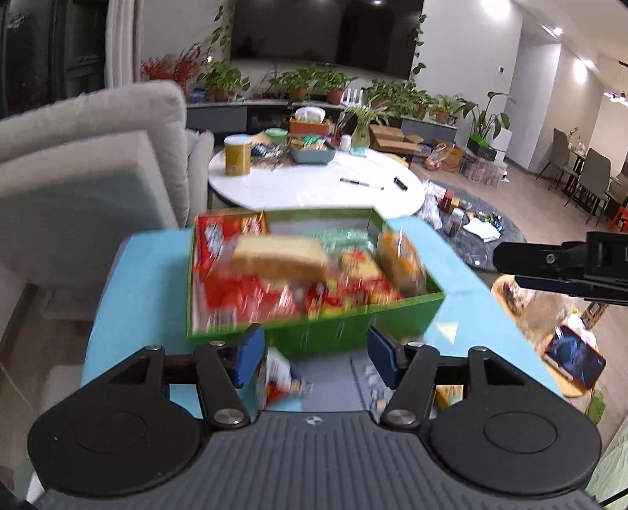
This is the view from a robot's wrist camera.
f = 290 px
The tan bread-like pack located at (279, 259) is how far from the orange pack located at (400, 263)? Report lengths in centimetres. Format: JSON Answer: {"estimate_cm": 14.2}
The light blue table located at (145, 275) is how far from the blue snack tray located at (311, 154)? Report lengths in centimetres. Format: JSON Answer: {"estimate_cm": 76.8}
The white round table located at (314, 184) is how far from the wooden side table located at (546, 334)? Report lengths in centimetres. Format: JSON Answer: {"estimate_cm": 74.2}
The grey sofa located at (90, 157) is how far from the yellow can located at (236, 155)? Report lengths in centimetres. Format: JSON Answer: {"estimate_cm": 55.1}
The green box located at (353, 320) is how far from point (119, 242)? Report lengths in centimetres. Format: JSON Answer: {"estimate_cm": 47.1}
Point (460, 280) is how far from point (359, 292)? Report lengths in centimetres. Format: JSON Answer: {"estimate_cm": 24.3}
